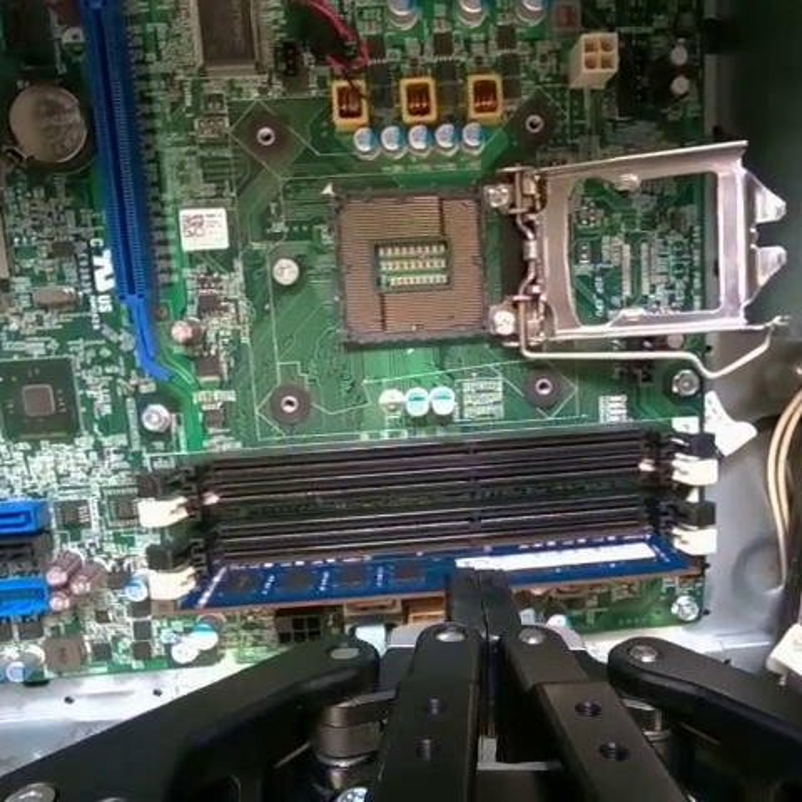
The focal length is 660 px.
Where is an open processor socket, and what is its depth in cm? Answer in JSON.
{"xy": [410, 264], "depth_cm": 18.8}
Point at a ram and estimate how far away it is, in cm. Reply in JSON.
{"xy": [326, 582], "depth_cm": 17.8}
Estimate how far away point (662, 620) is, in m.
0.210
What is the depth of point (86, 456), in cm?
19.1
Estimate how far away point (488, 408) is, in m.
0.196
